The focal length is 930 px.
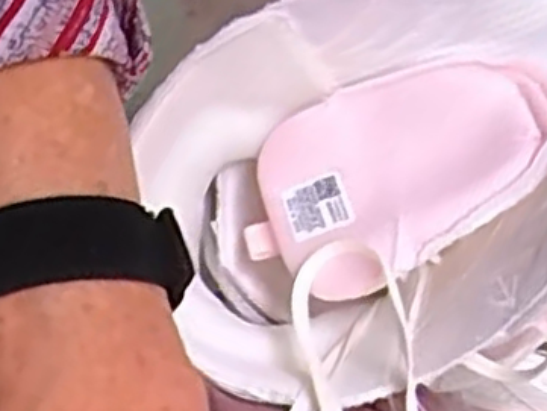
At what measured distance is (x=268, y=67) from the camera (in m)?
0.38

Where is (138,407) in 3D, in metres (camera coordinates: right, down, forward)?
(-0.032, 0.047, 0.226)

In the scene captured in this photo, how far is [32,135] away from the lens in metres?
0.23

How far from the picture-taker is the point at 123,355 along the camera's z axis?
22.8 centimetres

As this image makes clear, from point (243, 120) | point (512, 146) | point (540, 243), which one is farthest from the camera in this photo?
point (243, 120)

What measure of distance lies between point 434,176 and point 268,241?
0.243 feet

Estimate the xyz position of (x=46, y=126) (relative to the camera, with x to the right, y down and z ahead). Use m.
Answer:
(-0.057, -0.020, 0.234)

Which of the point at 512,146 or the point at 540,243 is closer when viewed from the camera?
the point at 540,243

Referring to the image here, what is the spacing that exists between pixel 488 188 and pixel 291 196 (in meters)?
0.08

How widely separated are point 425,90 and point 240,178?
90 millimetres

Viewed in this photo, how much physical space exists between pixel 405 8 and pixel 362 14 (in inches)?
0.67

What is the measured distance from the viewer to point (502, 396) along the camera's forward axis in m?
0.51

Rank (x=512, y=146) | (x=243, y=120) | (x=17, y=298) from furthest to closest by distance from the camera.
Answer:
(x=243, y=120) → (x=512, y=146) → (x=17, y=298)

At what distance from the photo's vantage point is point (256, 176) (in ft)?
1.29

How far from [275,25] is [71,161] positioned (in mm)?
153

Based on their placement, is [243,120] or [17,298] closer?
[17,298]

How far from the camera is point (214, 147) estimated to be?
1.313 feet

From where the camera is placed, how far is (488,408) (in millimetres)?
521

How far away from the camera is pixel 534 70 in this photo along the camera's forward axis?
0.37 m

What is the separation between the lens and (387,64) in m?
0.39

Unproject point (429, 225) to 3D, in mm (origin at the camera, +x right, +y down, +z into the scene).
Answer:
(59, 7, 352)
